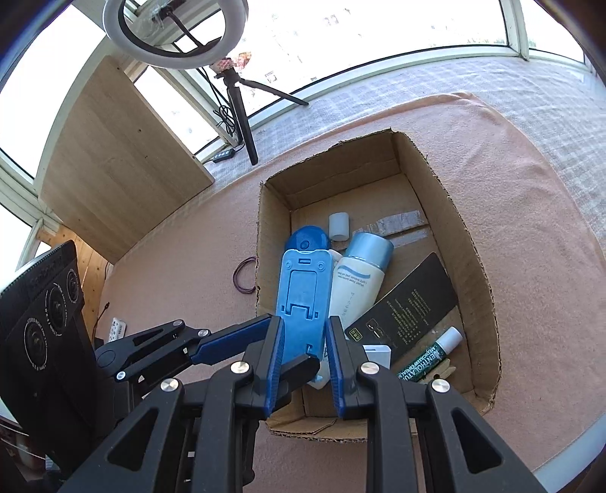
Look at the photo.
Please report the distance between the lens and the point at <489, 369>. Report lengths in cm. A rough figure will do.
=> The depth is 10 centimeters.
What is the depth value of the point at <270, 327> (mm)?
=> I'd say 107 millimeters.
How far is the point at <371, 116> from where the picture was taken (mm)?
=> 311 millimeters from the camera.
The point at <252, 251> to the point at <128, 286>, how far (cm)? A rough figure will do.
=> Around 44 centimeters, point to point.
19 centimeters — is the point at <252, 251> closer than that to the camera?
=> No
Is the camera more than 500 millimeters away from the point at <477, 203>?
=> No
